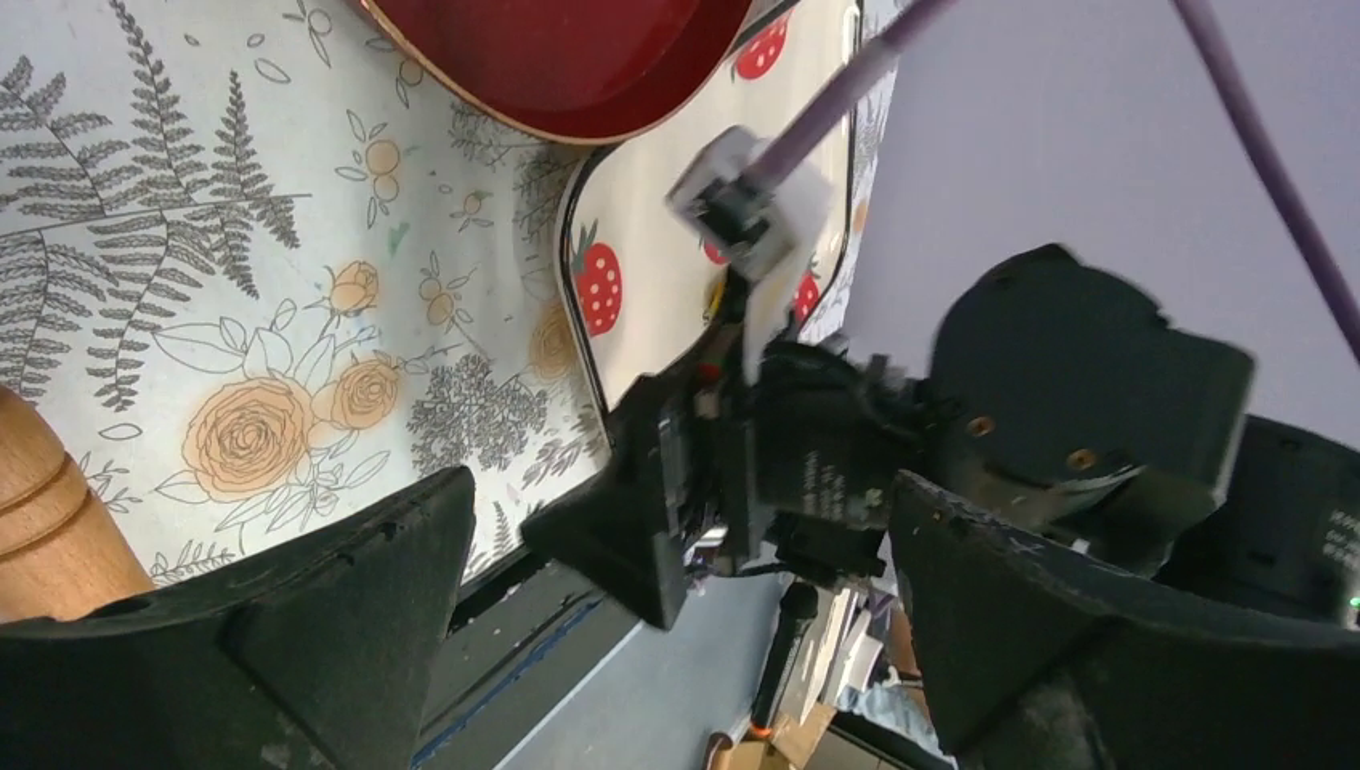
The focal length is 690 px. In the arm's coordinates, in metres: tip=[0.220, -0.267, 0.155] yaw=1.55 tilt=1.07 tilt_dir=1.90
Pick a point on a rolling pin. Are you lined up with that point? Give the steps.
Rolling pin: at (72, 570)
Going straight down, the gripper lands at: (275, 325)
Offset right in the picture: about -0.075 m
Offset up in the picture: about -0.024 m
Picture right, in the arm's axes = (cos(yaw), sin(yaw)) = (cos(1.55), sin(1.55)) = (0.021, 1.000)
Picture up, in the arm's axes = (-sin(yaw), cos(yaw)) = (-1.000, 0.021)
Move = offset right * picture right + offset up * picture up = -0.075 * (0.021, 1.000) + (-0.024) * (-1.000, 0.021) = (0.022, -0.076) m
New position = tip + move = (0.220, -0.267) + (0.022, -0.076) = (0.242, -0.343) m
Length of the move = sqrt(0.022^2 + (-0.076)^2) = 0.079 m
Lined up (within 0.02 m)? 0.079 >= 0.02, so no
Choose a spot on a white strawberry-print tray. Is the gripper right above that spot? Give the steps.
White strawberry-print tray: at (639, 276)
Going straight down, the gripper lands at: (275, 325)
Offset right in the picture: about 0.191 m
Offset up in the picture: about -0.053 m, after correcting for the viewing angle (in raw pixels, the point is above the landing spot)
Picture right, in the arm's axes = (cos(yaw), sin(yaw)) = (cos(1.55), sin(1.55)) = (0.021, 1.000)
Picture up, in the arm's axes = (-sin(yaw), cos(yaw)) = (-1.000, 0.021)
Move = offset right * picture right + offset up * picture up = 0.191 * (0.021, 1.000) + (-0.053) * (-1.000, 0.021) = (0.057, 0.190) m
New position = tip + move = (0.220, -0.267) + (0.057, 0.190) = (0.277, -0.077) m
Length of the move = sqrt(0.057^2 + 0.190^2) = 0.198 m
Lined up (within 0.02 m)? 0.198 >= 0.02, so no
